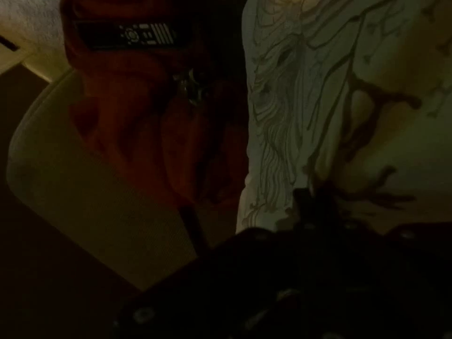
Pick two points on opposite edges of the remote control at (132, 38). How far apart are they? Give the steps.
Actual size ~ 4.7 cm
Edge pixels: (132, 23), (132, 49)
Size in pixels = 49 - 23 = 26 px
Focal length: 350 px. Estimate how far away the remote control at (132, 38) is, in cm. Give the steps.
Distance = focal length * actual size / size in pixels = 350 * 4.7 / 26 = 63.3 cm
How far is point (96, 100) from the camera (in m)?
0.686
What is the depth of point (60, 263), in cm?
118.3
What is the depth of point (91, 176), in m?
0.763
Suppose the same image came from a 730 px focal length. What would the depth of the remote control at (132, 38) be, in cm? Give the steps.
Distance = focal length * actual size / size in pixels = 730 * 4.7 / 26 = 132.0 cm
